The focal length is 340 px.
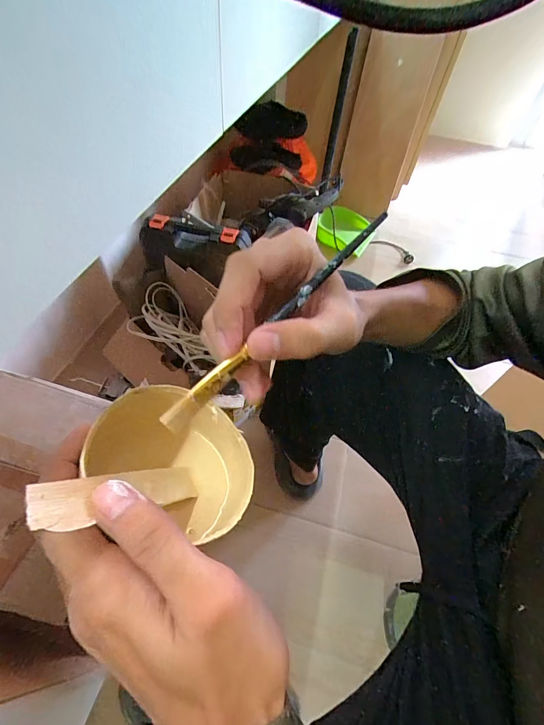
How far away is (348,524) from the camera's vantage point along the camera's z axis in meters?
0.709

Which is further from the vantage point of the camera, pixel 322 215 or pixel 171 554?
pixel 322 215

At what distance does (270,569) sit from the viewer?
65.4cm

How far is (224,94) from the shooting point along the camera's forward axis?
0.433 metres

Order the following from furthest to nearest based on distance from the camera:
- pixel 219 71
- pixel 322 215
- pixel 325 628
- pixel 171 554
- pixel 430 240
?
pixel 430 240, pixel 322 215, pixel 325 628, pixel 219 71, pixel 171 554

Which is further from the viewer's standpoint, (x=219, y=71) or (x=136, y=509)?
(x=219, y=71)

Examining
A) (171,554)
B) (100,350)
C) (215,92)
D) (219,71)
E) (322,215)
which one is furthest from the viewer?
(322,215)

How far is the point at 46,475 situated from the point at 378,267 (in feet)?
3.835

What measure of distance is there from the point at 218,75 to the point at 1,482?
58.0 centimetres

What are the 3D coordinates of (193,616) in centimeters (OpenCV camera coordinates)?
(-2.7, 8.8, 11.9)

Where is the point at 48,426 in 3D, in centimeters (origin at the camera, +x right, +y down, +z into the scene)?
(-34.3, 9.8, 52.6)

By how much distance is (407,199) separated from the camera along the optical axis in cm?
140.4

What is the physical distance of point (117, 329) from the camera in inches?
33.48

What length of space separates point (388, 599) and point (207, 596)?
2.161 feet

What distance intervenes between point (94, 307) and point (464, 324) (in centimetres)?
77.8

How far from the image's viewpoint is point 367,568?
2.175 ft

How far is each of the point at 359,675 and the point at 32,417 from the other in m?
0.660

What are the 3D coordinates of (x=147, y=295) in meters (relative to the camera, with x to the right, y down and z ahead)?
(-0.309, -0.166, 0.851)

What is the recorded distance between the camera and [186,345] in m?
0.779

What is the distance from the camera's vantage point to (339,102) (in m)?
0.794

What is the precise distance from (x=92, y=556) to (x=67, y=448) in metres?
0.049

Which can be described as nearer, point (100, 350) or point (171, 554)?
point (171, 554)

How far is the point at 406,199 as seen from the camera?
4.578 ft
